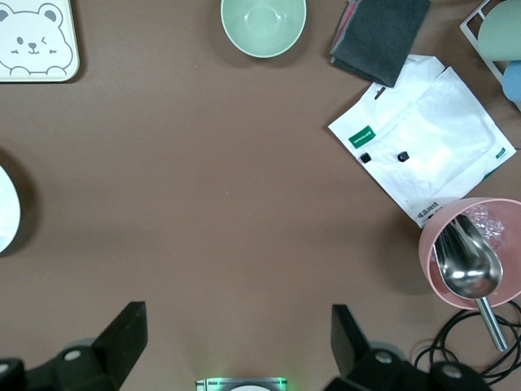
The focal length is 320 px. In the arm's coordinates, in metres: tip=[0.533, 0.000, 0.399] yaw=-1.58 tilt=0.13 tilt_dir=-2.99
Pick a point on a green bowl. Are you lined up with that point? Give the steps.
Green bowl: pixel (263, 28)
Going straight down, the gripper lands at: (249, 176)
Offset right in the picture ≈ 0.028 m
Offset up in the picture ≈ 0.234 m
Picture right, in the arm's axes = (cos(yaw), sin(yaw)) = (cos(-1.58), sin(-1.58)) = (-0.009, -1.000)
Picture up, in the arm's axes = (-sin(yaw), cos(yaw)) = (1.000, -0.009)
Move = offset right × picture right + offset up × picture up = 0.028 × (-0.009, -1.000) + 0.234 × (1.000, -0.009) = (0.234, -0.030) m
New position = tip + move = (0.533, 0.000) + (0.234, -0.030) = (0.767, -0.030) m
Length of the move = √(0.234² + (-0.030)²) = 0.236 m
Lined up (within 0.02 m)? 0.236 ≥ 0.02, so no
